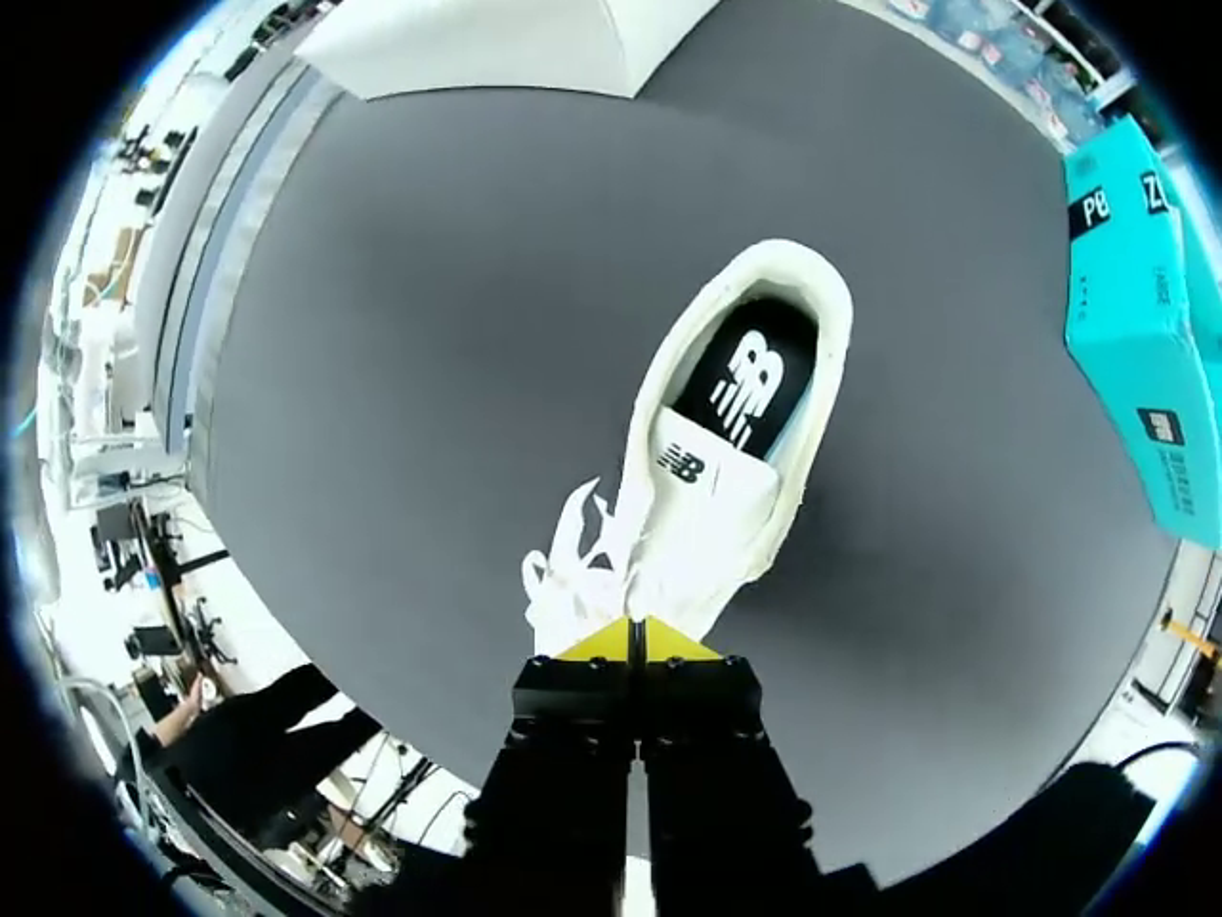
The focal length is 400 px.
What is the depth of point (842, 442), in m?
0.229
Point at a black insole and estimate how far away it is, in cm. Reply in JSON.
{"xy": [753, 373], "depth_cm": 19.5}
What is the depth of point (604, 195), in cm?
22.6
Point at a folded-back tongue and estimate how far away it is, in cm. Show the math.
Pixel: (715, 495)
Edges: (652, 472), (773, 499)
Size in the image = sqrt((773 - 652)^2 + (499 - 472)^2) = 124 px
Real size ≈ 4.6 cm
Depth = focal length * real size / size in the image = 400 * 4.6 / 124 = 14.8 cm
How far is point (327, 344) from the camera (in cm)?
27.6
